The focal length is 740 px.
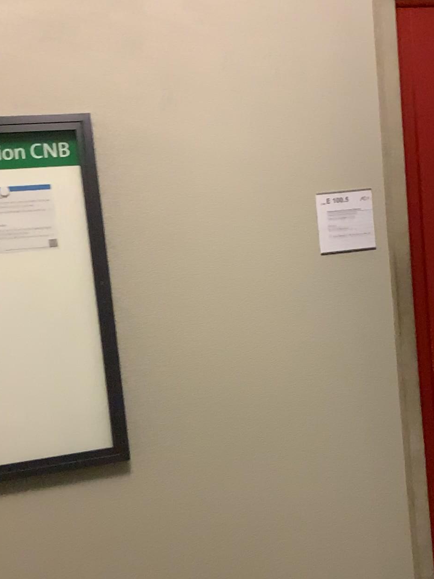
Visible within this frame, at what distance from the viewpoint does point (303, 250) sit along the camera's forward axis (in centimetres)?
259

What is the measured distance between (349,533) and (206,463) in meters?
0.61

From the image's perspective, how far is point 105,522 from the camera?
247cm

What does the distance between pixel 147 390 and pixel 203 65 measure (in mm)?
1097

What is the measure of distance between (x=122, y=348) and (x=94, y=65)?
3.00ft

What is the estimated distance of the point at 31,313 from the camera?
2408mm

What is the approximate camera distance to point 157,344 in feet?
8.19

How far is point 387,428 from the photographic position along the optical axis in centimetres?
268

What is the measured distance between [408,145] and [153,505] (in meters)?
1.58

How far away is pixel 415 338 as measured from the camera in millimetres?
2734

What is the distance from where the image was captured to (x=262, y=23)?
254 centimetres

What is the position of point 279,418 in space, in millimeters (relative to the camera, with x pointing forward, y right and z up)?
(2587, 220, -453)

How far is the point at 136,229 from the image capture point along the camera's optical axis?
8.13 ft

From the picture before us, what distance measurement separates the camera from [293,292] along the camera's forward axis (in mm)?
2586

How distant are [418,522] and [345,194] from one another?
1.23 m

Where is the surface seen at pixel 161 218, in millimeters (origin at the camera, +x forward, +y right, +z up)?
(2493, -186, 233)

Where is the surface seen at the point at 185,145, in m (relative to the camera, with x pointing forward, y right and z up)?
(2.50, -0.10, 0.48)

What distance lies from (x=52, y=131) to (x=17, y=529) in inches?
50.5
